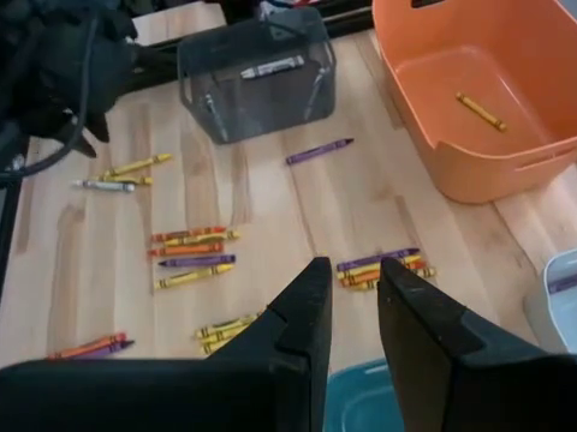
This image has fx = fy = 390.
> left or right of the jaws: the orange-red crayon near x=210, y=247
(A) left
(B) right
(A) left
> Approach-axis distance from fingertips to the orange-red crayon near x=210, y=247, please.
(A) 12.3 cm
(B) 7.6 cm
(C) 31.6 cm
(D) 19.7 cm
(C) 31.6 cm
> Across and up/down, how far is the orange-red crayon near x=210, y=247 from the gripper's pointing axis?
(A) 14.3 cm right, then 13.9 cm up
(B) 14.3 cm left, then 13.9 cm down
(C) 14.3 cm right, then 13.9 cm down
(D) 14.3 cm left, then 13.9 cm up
(B) 14.3 cm left, then 13.9 cm down
